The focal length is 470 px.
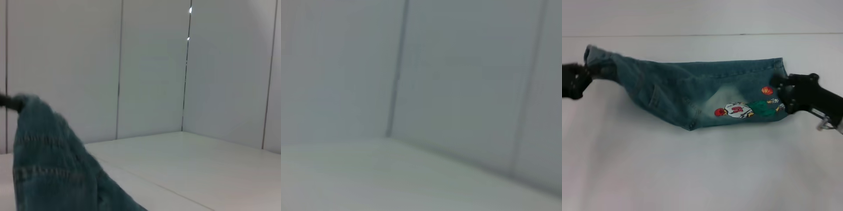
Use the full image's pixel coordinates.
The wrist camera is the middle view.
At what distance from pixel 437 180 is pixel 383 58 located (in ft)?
1.361

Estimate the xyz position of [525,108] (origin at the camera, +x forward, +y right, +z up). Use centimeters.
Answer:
(109.6, 23.3, -0.7)

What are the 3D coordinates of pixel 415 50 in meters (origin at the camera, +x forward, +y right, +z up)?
(1.299, -0.016, 0.150)

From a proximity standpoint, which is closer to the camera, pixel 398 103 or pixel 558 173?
pixel 558 173

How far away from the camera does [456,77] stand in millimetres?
1220

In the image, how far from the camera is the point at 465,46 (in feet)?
3.929

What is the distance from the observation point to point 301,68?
1.083 metres

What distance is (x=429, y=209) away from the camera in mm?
839

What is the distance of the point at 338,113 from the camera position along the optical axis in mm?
1195

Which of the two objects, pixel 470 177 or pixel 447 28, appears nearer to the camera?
pixel 470 177

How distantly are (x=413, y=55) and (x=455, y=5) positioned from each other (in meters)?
0.180

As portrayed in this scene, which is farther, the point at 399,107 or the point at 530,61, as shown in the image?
the point at 399,107

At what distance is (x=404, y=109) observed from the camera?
1.331 m

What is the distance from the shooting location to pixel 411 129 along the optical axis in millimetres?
1314

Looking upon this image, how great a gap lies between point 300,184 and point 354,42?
44.7 centimetres

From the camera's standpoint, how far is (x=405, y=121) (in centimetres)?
133.0

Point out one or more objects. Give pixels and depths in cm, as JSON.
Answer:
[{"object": "panelled wall", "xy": [468, 47], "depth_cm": 119.2}]

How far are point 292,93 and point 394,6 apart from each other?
37.7 cm
